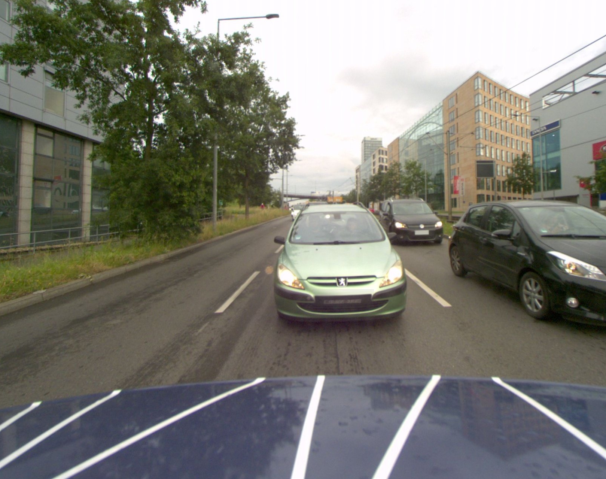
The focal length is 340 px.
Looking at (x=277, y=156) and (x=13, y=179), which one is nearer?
(x=13, y=179)

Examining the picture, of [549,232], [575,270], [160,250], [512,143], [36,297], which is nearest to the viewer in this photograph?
[575,270]

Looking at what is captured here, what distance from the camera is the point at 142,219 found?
11307 mm

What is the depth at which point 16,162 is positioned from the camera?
67.4 feet

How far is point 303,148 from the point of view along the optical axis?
26.8 metres

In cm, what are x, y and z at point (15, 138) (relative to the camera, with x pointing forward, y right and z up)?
(2031, -1659, 594)

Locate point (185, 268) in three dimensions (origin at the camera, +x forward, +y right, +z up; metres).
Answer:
(9.47, -3.11, -0.73)

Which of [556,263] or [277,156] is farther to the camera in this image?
[277,156]

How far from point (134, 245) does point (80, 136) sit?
56.4 feet

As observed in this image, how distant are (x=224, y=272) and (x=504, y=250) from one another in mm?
6422

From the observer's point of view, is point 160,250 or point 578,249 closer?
point 578,249

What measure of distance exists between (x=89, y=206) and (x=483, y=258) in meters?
28.2

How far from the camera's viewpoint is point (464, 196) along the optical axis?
7248 cm

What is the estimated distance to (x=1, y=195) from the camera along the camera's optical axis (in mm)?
19813

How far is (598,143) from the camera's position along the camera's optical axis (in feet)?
126

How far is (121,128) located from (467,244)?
10.2 m

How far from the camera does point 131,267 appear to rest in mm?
8976

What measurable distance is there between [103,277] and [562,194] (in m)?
55.9

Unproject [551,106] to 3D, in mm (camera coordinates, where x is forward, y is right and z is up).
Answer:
(46088, 36497, 19393)

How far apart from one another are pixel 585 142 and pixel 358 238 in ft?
167

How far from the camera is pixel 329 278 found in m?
4.13

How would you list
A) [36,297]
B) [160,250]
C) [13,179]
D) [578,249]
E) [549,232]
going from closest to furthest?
1. [578,249]
2. [549,232]
3. [36,297]
4. [160,250]
5. [13,179]

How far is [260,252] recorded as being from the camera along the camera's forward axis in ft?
39.2
